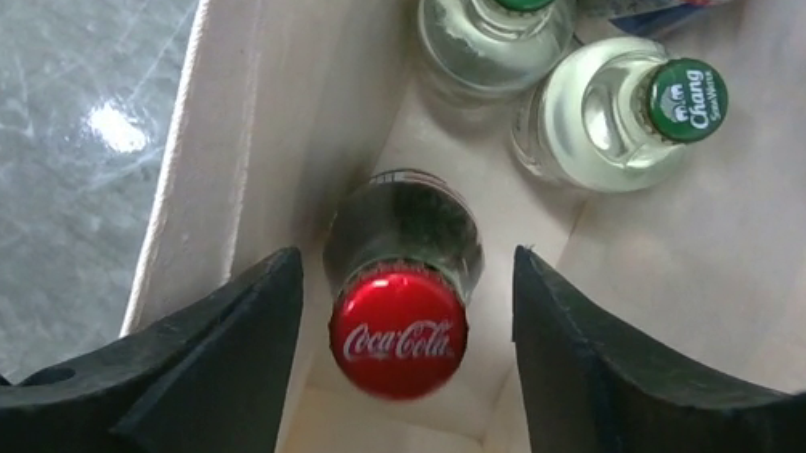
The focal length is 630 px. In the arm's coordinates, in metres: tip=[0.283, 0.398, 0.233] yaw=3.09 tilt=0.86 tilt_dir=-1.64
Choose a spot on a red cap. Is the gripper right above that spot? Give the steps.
Red cap: at (397, 338)
Going straight down, the gripper lands at: (404, 263)
Error right in the picture ≈ 0.000 m
Error up in the picture ≈ -0.011 m
Picture right, in the arm's axes = (cos(yaw), sin(yaw)) = (cos(3.09), sin(3.09)) = (-0.999, 0.052)
Picture up, in the arm's axes = (-sin(yaw), cos(yaw)) = (-0.052, -0.999)
Move = error right · picture right + error up · picture up = 0.000 · (-0.999, 0.052) + (-0.011) · (-0.052, -0.999) = (0.001, 0.011) m
Target = tip + move = (0.283, 0.398) + (0.001, 0.011) = (0.284, 0.409) m
Length of the move = √(0.001² + 0.011²) = 0.011 m
Lined up (within 0.02 m)? 0.011 < 0.02, so yes
